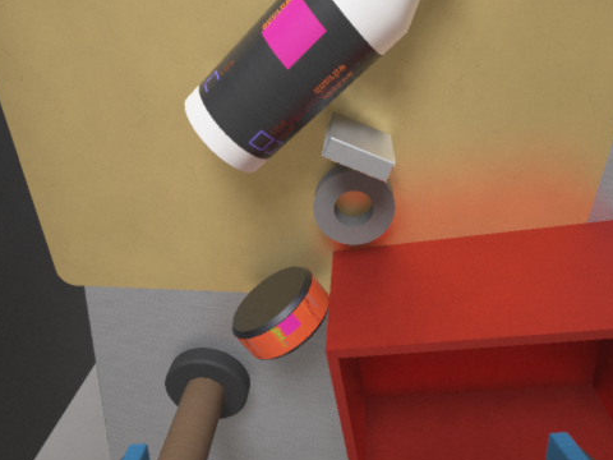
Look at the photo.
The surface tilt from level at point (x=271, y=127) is 29°.
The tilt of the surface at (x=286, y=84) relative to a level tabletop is 7°.
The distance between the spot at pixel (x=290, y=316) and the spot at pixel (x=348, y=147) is 5 in.
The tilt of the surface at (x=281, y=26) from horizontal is 39°.
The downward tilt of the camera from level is 61°.
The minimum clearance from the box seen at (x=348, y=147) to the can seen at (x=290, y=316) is 4 in.
